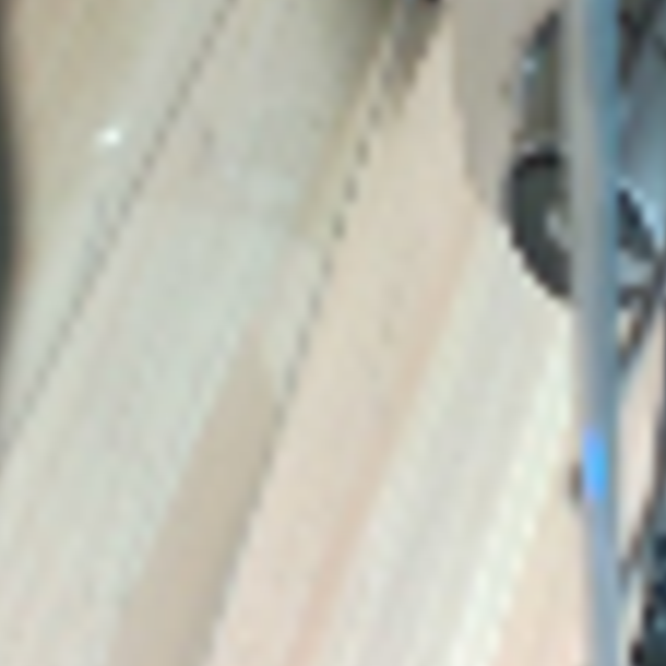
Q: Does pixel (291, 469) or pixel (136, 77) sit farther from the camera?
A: Pixel (291, 469).
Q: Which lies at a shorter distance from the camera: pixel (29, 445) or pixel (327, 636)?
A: Pixel (29, 445).
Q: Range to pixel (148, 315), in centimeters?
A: Roughly 24 cm.
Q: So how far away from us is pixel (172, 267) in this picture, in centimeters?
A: Roughly 24 cm.
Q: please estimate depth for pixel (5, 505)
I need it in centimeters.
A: Roughly 21 cm.
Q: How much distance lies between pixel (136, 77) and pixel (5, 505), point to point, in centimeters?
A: Roughly 5 cm.
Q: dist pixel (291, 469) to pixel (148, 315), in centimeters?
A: Roughly 7 cm.
